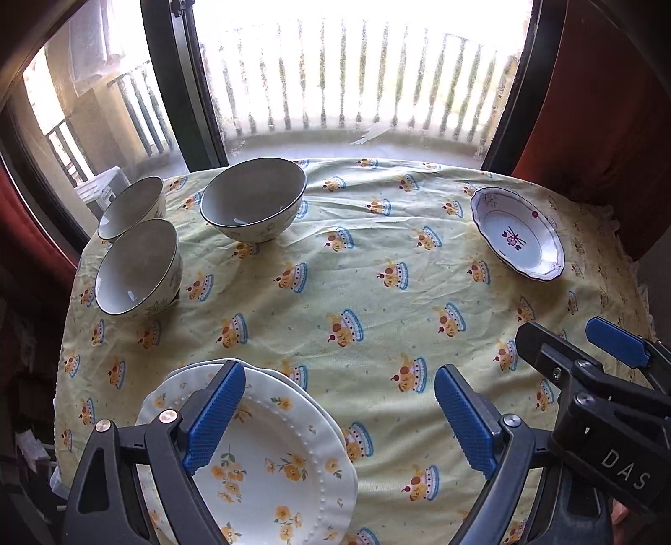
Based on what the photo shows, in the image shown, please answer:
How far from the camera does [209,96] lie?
0.404 metres

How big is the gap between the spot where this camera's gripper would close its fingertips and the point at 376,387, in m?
0.121

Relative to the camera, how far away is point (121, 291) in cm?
22.6

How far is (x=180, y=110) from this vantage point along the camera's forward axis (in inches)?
14.44

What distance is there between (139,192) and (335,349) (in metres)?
0.382

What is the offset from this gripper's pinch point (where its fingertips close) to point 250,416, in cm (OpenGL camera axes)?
(-7.1, -6.6, -5.5)

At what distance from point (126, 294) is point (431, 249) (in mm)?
382

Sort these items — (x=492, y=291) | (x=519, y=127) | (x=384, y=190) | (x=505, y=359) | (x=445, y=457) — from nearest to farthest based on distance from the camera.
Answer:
(x=445, y=457) < (x=505, y=359) < (x=492, y=291) < (x=384, y=190) < (x=519, y=127)

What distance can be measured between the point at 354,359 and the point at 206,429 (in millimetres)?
184

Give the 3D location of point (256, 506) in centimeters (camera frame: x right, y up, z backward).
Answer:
(-6.9, -18.0, -15.4)

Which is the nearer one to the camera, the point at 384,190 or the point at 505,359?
the point at 505,359

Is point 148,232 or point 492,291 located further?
point 492,291

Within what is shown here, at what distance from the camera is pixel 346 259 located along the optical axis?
11.87 inches

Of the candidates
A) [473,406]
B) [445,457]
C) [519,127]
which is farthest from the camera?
[519,127]

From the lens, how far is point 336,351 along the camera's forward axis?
0.817ft

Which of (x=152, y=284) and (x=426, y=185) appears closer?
(x=152, y=284)

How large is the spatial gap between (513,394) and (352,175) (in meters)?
0.379

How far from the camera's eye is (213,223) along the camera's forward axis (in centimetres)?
23.6

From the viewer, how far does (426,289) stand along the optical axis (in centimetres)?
28.4

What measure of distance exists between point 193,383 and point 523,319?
371 mm

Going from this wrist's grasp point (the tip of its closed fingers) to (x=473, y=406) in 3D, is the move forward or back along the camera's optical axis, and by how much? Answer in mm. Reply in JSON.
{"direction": "back", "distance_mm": 53}

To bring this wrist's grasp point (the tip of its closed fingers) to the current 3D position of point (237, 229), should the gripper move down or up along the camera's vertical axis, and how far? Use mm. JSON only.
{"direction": "up", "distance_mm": 98}

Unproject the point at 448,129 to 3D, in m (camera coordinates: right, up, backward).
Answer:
(0.272, 0.404, -0.502)

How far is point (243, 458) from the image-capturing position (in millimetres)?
177

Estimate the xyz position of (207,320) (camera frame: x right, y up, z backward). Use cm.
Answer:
(-14.5, -3.0, -26.0)

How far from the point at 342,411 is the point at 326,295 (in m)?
0.122

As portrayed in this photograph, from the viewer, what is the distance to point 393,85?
41.7 cm
